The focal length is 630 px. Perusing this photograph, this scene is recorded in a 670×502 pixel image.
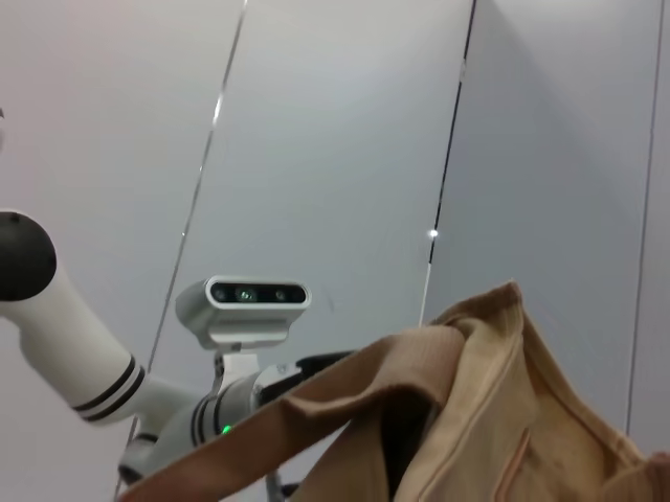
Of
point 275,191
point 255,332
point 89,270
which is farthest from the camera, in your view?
point 275,191

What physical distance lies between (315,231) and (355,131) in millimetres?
180

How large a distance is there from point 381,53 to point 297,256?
37.3 cm

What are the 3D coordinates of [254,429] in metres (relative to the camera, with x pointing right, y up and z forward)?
(-0.035, -0.071, 0.255)

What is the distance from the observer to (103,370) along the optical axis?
1.556 ft

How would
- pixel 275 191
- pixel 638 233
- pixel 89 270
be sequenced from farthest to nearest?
1. pixel 275 191
2. pixel 89 270
3. pixel 638 233

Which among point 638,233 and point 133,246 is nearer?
point 638,233

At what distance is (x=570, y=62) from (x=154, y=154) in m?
0.578

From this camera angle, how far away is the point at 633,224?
704mm

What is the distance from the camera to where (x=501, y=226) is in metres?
0.912

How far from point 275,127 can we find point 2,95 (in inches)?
14.03

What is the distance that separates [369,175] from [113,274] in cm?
41.5

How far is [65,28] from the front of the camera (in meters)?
0.828

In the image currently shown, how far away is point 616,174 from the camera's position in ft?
2.449

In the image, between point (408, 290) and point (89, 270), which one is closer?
point (89, 270)

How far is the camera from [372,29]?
3.417 ft

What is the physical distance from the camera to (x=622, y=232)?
71.6cm

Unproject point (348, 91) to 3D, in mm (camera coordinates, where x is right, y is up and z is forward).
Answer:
(9, 256, 1009)

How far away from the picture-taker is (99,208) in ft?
2.697

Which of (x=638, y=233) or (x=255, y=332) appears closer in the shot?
(x=255, y=332)

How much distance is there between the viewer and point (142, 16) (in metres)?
0.876

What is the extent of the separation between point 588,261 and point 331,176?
40.4 centimetres

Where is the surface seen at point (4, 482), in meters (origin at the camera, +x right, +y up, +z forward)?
(-0.391, -0.267, 0.739)
